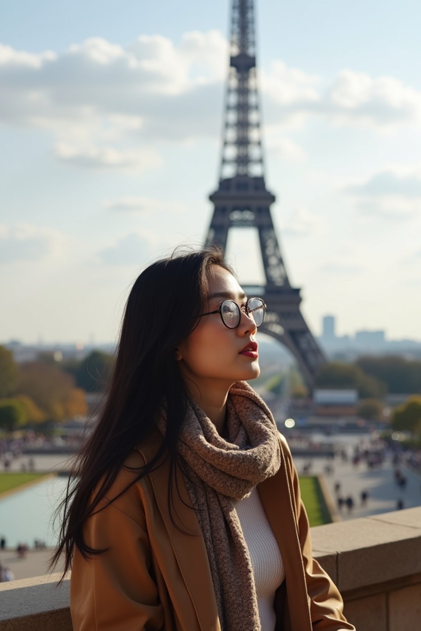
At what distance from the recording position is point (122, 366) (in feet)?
8.52

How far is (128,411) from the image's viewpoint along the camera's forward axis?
2.53m

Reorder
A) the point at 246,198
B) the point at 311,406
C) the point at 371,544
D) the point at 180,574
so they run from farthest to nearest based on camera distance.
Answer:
the point at 311,406
the point at 246,198
the point at 371,544
the point at 180,574

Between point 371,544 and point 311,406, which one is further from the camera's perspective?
point 311,406

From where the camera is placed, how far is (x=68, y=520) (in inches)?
98.5

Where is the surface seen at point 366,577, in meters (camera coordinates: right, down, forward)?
(0.65, 1.10, 3.57)

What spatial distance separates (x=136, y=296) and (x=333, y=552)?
1.49 metres

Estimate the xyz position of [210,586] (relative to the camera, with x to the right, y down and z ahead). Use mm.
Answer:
(-1, 748, 2350)

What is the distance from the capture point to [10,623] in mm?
2721

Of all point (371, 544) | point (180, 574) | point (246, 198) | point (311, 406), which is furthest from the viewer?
point (311, 406)

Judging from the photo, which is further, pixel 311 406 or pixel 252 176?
pixel 311 406

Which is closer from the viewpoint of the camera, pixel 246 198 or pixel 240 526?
pixel 240 526

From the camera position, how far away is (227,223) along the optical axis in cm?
4738

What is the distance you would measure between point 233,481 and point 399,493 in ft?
79.6

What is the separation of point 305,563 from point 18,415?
44985 millimetres

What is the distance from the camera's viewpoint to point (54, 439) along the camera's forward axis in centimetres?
4359

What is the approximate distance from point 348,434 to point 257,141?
17.8m

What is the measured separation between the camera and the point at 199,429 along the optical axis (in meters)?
2.49

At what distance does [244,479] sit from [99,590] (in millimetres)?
516

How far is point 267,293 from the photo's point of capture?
48062 mm

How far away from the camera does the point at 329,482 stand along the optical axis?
2841cm

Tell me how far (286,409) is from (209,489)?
61.3m

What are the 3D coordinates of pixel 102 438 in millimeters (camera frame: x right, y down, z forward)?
(-319, 367, 2525)
